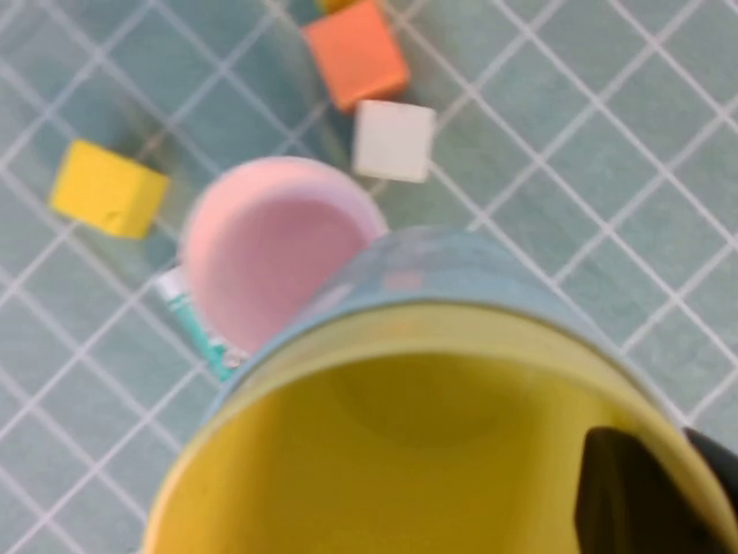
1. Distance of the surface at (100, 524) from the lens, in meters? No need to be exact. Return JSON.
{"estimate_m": 0.39}
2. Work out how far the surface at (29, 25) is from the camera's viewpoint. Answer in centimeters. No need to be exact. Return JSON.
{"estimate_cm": 37}
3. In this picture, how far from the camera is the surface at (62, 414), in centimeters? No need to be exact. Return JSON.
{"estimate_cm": 38}
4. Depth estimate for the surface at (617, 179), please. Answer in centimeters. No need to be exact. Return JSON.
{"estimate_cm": 37}
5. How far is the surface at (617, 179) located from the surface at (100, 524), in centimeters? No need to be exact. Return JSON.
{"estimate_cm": 34}
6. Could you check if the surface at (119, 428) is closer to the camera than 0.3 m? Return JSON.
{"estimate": false}
